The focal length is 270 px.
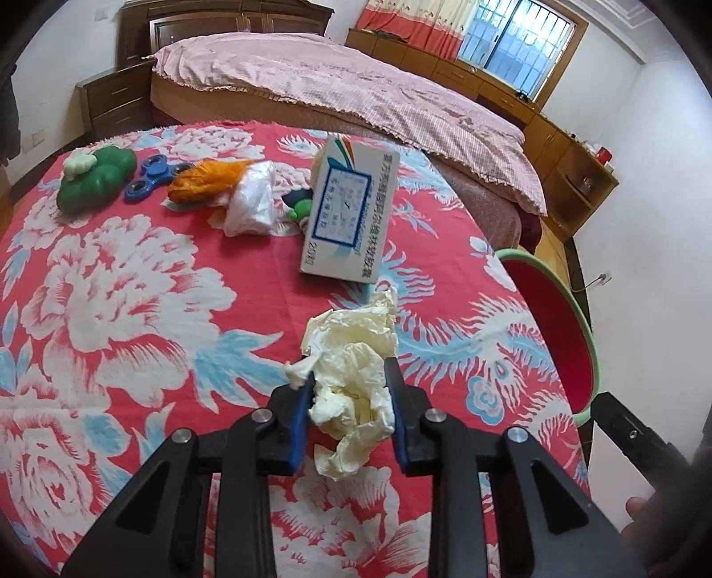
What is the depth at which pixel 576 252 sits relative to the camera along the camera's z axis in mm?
1593

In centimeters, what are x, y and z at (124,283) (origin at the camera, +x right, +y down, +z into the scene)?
(-15.0, -0.7, 13.3)

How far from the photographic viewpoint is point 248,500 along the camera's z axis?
4.5cm

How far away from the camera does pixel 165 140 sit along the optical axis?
0.762 feet

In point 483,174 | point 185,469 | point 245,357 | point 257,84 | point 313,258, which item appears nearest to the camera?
point 185,469

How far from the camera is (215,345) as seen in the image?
135 mm

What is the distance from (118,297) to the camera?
5.01 inches

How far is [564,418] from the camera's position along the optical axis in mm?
167

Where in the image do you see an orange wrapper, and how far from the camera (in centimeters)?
(205, 185), 17.0 centimeters

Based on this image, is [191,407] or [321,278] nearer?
[191,407]

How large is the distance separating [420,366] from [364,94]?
0.854m

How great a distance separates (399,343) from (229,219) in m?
0.136

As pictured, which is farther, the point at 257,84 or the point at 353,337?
the point at 257,84

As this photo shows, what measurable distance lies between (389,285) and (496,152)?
71.4 centimetres

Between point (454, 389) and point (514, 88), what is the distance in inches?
140.41

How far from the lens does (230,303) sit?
0.497ft

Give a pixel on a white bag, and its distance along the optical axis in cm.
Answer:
[254,200], 16.7 cm

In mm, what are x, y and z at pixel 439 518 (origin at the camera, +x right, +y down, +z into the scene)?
(19, 48, 42)

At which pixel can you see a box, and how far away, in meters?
[349,209], 0.161 meters

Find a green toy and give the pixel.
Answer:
[96, 182]

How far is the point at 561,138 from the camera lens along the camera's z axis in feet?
5.566

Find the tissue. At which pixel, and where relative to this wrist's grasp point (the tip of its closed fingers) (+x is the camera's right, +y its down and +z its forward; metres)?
(352, 360), offset (0.000, -0.009, -0.026)

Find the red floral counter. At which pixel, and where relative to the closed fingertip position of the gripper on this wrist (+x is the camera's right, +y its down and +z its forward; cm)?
(134, 289), offset (-14.0, -3.8, 0.4)
